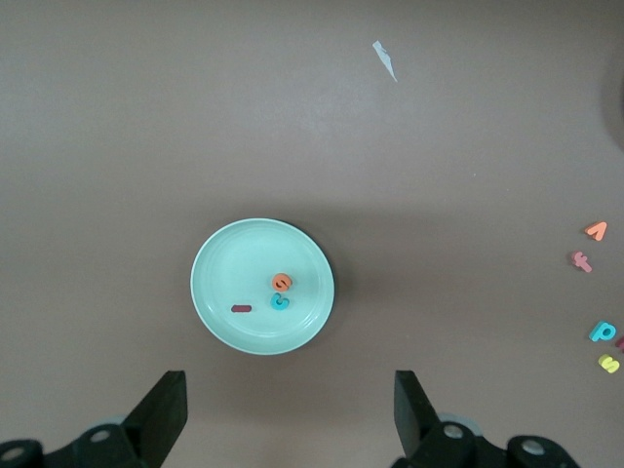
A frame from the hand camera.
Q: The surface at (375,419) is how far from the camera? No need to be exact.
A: Approximately 58 centimetres.
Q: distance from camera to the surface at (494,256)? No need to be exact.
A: Approximately 52 centimetres.
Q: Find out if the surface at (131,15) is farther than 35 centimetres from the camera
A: Yes.
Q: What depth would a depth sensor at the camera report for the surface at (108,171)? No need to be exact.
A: Approximately 52 centimetres.
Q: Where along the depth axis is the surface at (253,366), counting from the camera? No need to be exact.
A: Approximately 57 centimetres.
